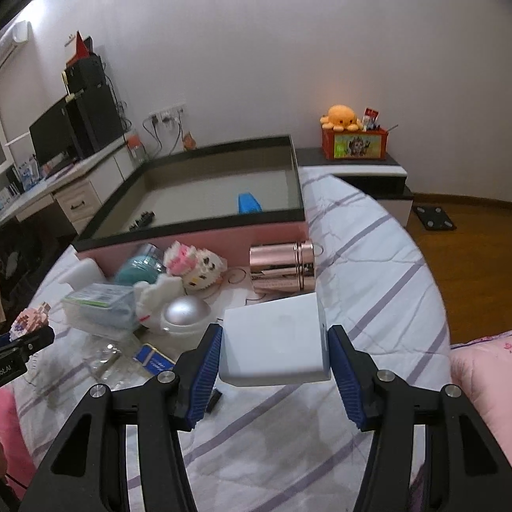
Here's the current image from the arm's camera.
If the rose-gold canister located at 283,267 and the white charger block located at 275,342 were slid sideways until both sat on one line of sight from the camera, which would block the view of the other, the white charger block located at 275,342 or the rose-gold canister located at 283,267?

the white charger block

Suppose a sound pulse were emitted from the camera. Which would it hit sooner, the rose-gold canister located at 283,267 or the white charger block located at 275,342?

the white charger block

